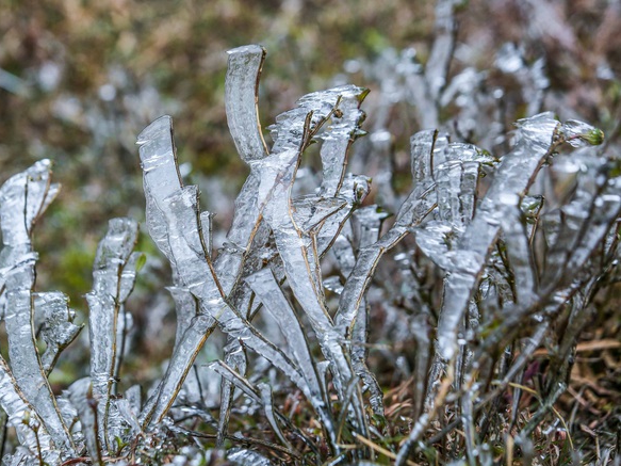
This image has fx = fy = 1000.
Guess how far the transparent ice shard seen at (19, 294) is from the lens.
around 49.6 centimetres
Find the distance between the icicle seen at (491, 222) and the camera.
around 43.2 centimetres
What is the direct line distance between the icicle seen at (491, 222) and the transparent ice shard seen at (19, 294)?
around 23.1 centimetres
